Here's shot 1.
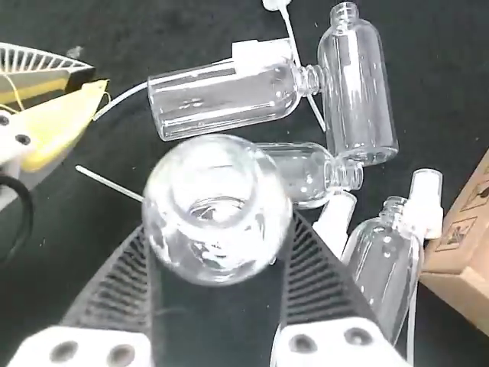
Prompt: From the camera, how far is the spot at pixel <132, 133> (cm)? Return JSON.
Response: {"answer_cm": 24.2}

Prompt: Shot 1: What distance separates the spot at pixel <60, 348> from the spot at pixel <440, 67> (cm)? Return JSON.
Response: {"answer_cm": 29.1}

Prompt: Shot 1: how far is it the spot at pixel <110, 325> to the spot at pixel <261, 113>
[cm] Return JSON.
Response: {"answer_cm": 16.9}

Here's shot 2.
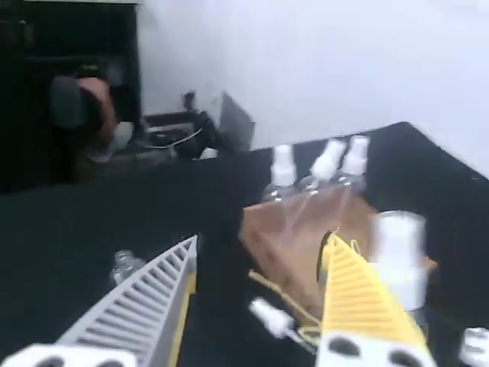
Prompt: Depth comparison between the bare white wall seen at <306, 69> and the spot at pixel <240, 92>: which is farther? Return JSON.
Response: {"answer": "spot at pixel <240, 92>"}

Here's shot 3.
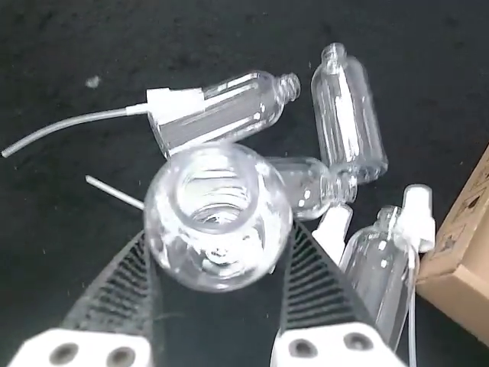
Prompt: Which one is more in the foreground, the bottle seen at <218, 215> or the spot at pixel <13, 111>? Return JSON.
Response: {"answer": "bottle seen at <218, 215>"}

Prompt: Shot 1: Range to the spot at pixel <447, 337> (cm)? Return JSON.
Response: {"answer_cm": 21.6}

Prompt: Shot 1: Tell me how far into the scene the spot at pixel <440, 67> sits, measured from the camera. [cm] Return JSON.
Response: {"answer_cm": 26.1}

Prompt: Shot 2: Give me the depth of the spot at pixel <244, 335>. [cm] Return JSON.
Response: {"answer_cm": 33.7}

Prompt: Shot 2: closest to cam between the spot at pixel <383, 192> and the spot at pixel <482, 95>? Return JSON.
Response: {"answer": "spot at pixel <383, 192>"}

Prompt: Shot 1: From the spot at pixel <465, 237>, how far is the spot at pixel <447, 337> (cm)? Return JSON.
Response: {"answer_cm": 6.7}

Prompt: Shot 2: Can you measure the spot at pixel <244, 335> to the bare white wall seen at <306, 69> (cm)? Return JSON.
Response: {"answer_cm": 89.8}

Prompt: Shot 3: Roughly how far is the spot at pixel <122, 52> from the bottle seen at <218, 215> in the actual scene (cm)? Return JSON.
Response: {"answer_cm": 22.4}

